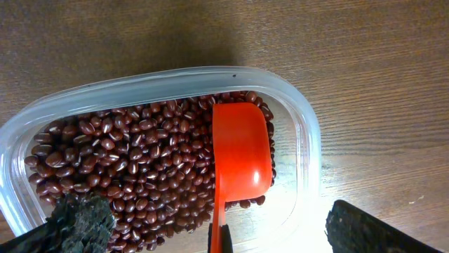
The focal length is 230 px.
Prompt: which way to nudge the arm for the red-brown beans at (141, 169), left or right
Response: left

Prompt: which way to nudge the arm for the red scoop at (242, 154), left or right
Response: right

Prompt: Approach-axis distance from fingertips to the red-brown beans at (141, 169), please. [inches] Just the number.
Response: 1.5

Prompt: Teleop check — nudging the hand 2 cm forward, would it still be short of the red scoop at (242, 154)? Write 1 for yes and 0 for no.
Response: 1

